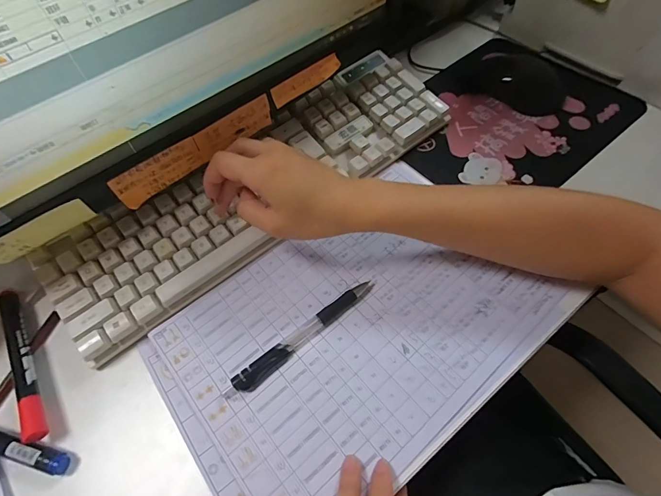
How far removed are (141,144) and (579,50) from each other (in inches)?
19.21

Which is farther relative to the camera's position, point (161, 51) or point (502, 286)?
point (502, 286)

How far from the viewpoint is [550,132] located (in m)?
0.412

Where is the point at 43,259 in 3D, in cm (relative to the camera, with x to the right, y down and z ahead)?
(-25.4, 1.1, 32.1)

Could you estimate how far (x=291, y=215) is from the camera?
0.931 ft

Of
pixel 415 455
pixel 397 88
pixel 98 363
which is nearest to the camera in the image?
pixel 415 455

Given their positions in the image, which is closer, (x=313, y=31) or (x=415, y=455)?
(x=415, y=455)

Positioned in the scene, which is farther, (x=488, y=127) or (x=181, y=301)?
(x=488, y=127)

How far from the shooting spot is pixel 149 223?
340 millimetres

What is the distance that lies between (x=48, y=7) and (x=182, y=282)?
208 mm

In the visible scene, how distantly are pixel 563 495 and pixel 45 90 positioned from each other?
1.534 feet

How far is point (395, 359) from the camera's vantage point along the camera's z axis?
29.7 centimetres

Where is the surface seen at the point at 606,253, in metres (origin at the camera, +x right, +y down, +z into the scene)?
(0.194, 0.004, 0.267)

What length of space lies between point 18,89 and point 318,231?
21.5 cm

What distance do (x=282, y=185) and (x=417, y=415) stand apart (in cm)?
19.7

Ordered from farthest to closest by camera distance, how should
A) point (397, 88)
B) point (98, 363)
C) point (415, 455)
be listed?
point (397, 88) → point (98, 363) → point (415, 455)

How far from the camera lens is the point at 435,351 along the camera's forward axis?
0.984 ft

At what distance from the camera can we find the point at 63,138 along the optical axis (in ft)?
0.847

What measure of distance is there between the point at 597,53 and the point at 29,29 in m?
0.533

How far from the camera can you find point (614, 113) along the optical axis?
1.352ft

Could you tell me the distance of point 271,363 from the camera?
11.61 inches

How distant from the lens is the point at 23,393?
0.932 ft

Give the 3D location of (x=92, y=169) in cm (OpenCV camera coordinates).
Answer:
(-18.5, -6.1, 28.3)
